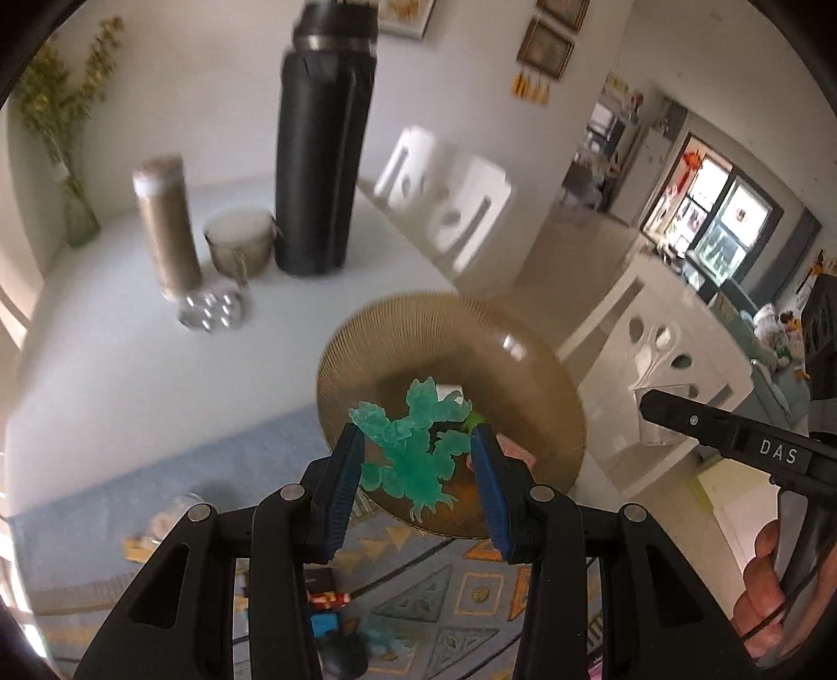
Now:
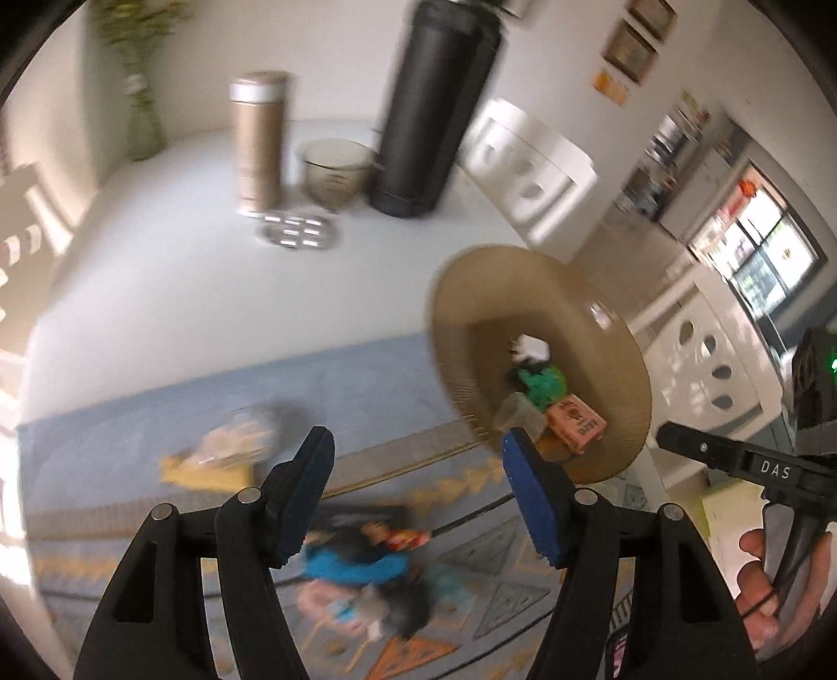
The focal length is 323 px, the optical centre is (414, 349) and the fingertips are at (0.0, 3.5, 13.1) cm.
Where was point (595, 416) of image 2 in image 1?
[522, 452]
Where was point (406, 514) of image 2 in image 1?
[332, 575]
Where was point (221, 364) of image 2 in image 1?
[157, 453]
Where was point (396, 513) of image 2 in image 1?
[321, 575]
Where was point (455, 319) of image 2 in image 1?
[363, 378]
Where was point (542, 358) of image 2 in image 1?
[456, 403]
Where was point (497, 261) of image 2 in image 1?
[396, 313]
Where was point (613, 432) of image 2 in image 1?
[543, 466]
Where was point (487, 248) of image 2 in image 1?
[382, 304]
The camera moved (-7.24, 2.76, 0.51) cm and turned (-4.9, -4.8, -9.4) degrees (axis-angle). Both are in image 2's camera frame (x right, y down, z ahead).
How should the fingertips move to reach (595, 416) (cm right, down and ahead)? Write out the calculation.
Match in image 1: (522, 452)
Lens distortion: too large to triangulate
Estimated depth: about 29.7 cm
Right of the camera: about 19.1 cm
Down from the camera: about 7.0 cm
Offset = (right, down, depth) - fingertips = (19.1, 7.0, 29.7) - (0.0, 3.5, 13.1) = (19.1, 3.5, 16.6) cm
Between the fingers? no
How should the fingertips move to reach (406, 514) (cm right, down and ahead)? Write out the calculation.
Match in image 1: (332, 575)
Lens distortion: too large to triangulate
Estimated depth: about 22.6 cm
Right of the camera: about -0.6 cm
Down from the camera: about 12.8 cm
Offset = (right, down, depth) - fingertips = (-0.6, 12.8, 22.6) - (0.0, 3.5, 13.1) = (-0.6, 9.3, 9.5) cm
Between the fingers? no
